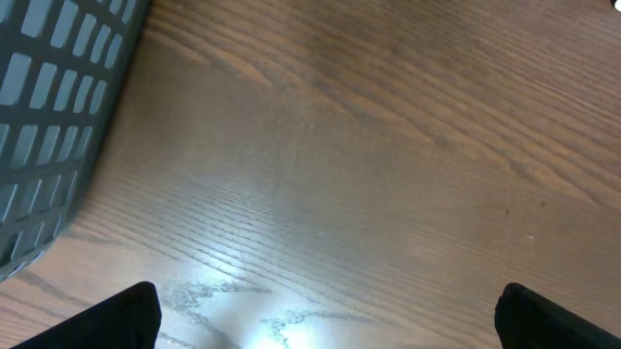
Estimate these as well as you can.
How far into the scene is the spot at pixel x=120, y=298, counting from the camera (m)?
0.082 meters.
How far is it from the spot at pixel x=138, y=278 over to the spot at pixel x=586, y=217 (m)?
0.448 meters.
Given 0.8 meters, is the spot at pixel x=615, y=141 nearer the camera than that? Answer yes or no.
Yes.
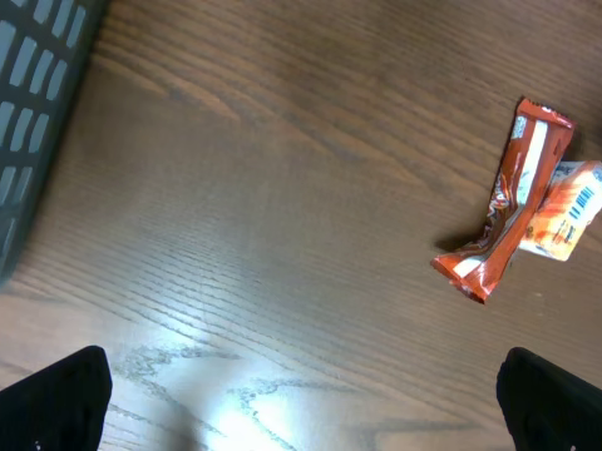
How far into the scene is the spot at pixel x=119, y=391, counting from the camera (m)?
0.335 meters.
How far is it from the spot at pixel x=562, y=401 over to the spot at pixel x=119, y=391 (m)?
0.345 meters.
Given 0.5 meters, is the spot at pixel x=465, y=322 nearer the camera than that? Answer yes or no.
Yes.
